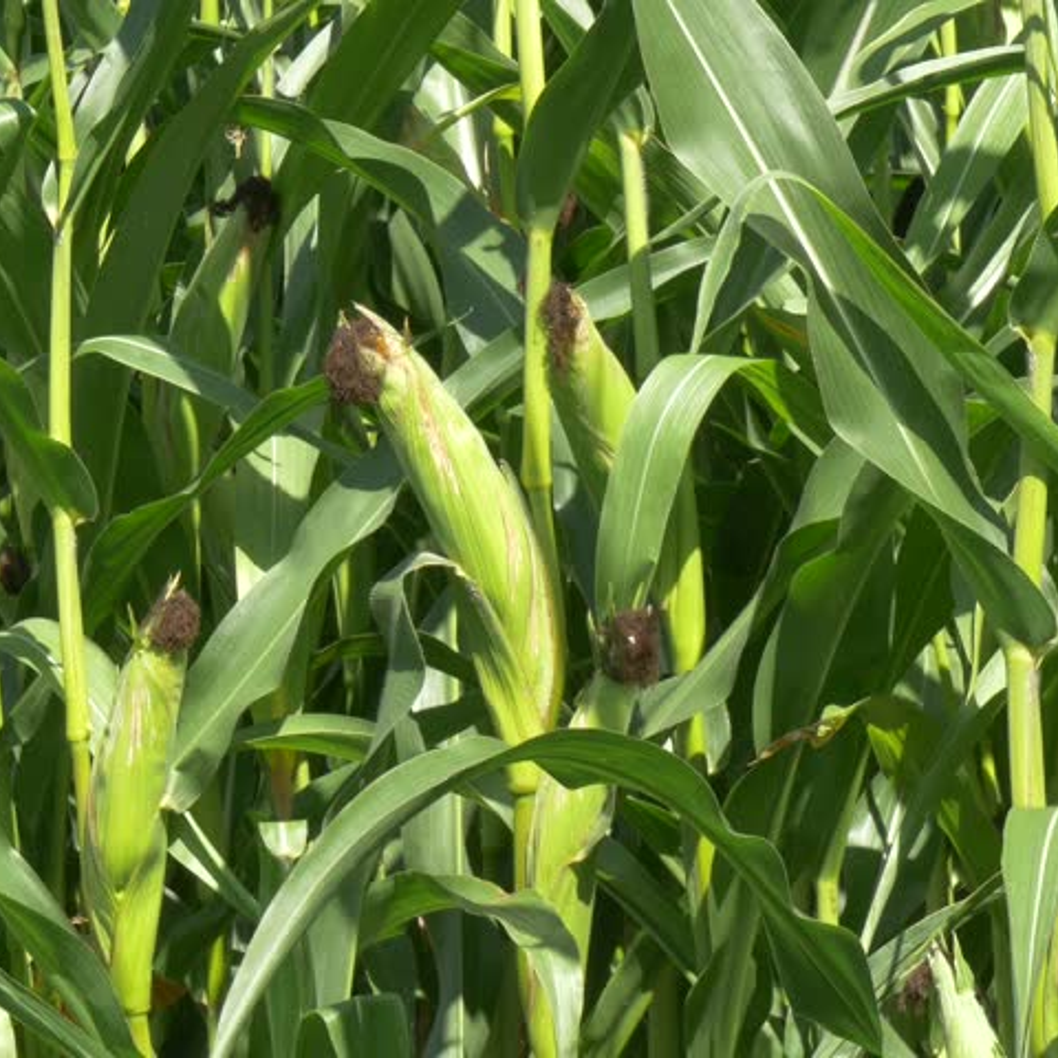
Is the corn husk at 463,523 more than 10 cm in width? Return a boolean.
False
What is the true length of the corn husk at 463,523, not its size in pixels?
~29 cm.
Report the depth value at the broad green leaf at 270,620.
~205 cm.
